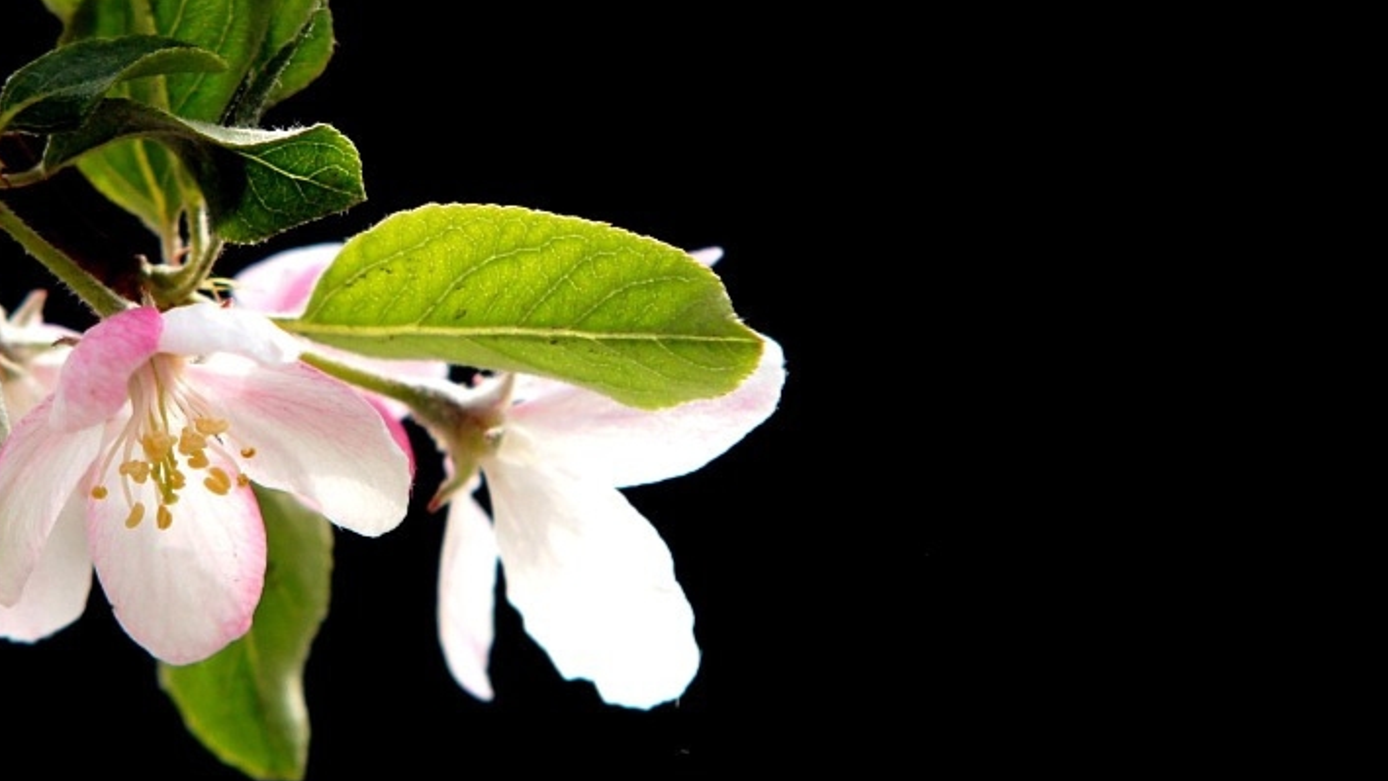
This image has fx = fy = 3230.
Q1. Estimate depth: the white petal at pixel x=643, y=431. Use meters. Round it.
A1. 0.25

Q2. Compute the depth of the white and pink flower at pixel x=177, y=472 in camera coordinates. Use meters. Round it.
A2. 0.24

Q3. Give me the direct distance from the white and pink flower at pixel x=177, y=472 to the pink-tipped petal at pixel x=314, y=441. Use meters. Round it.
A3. 0.01

